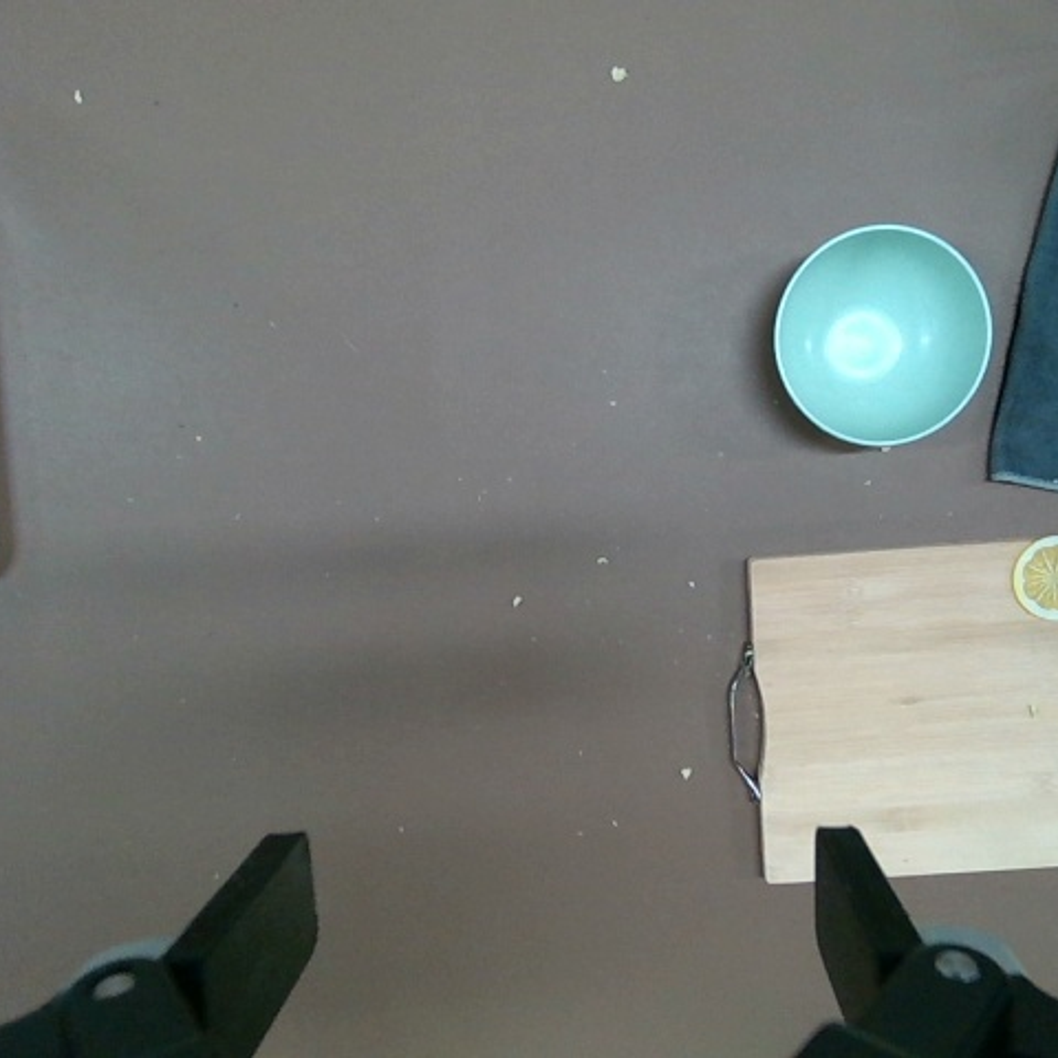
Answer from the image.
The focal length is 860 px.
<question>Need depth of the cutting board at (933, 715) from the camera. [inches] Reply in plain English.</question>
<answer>The distance from the camera to the cutting board at (933, 715) is 23.3 in.</answer>
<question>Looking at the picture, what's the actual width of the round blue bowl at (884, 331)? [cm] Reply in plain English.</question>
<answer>The width of the round blue bowl at (884, 331) is 13.3 cm.</answer>
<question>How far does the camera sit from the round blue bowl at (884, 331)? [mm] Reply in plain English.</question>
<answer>The z-distance from the camera to the round blue bowl at (884, 331) is 561 mm.</answer>
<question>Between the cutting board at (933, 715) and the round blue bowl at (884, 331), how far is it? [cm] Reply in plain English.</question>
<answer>The round blue bowl at (884, 331) and the cutting board at (933, 715) sit about 26.5 cm from each other.</answer>
